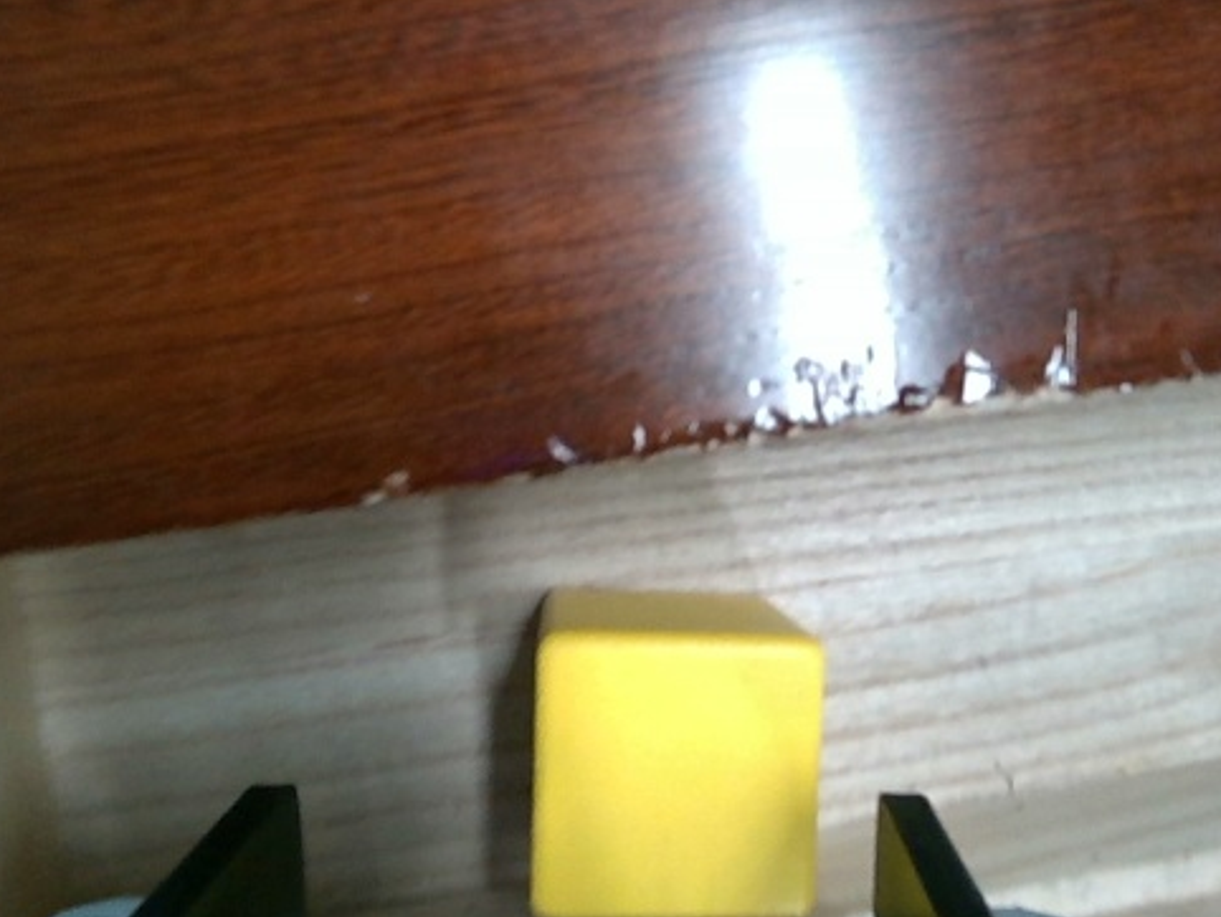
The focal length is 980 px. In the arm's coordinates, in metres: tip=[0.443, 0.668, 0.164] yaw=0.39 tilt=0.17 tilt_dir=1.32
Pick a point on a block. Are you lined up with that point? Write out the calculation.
Block: pixel (680, 751)
Where the gripper would land: (597, 811)
Error right in the image ≈ 0.015 m
Error up in the image ≈ 0.010 m
Image right, in the arm's axes = (cos(yaw), sin(yaw)) = (cos(0.39), sin(0.39)) = (0.925, 0.380)
Image up, in the arm's axes = (-sin(yaw), cos(yaw)) = (-0.380, 0.925)
Move = error right · image right + error up · image up = 0.015 · (0.925, 0.380) + 0.010 · (-0.380, 0.925) = (0.010, 0.015) m
Goal = tip + move = (0.443, 0.668) + (0.010, 0.015) = (0.453, 0.683) m
Distance to move = √(0.010² + 0.015²) = 0.018 m
Lined up (within 0.02 m)? 0.018 < 0.02, so yes
